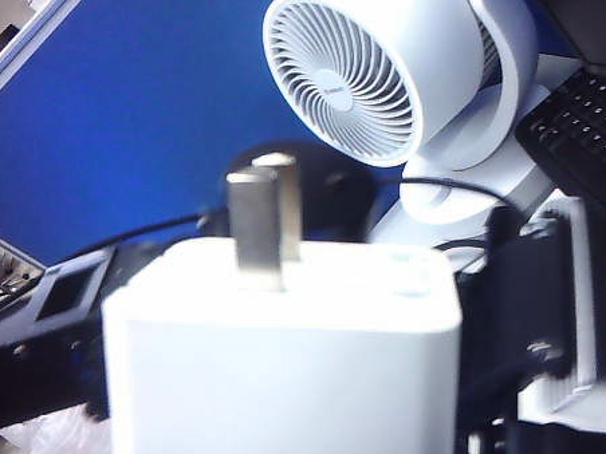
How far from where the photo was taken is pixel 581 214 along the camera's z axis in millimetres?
221

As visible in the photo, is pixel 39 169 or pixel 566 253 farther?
pixel 39 169

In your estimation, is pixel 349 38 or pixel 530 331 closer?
pixel 530 331

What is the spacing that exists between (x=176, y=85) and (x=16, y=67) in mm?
146

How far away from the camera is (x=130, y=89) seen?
0.63 meters

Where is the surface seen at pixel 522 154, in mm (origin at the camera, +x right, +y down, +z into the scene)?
(211, -69, 570)

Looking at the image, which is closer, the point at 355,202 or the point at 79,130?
the point at 355,202

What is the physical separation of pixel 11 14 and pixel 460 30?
6.07 m

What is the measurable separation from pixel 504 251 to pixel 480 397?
60mm

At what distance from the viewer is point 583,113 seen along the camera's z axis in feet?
1.71

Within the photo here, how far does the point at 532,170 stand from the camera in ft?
1.80

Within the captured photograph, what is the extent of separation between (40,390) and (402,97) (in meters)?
0.35

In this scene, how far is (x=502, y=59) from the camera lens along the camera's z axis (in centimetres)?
52.2

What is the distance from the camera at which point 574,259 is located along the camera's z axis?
216 mm

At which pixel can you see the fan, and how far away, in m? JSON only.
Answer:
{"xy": [372, 56], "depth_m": 0.492}

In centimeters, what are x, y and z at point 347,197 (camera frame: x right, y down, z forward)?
(1.7, -1.1, 22.9)

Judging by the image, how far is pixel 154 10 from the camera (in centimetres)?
61.2

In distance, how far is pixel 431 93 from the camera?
0.49 meters
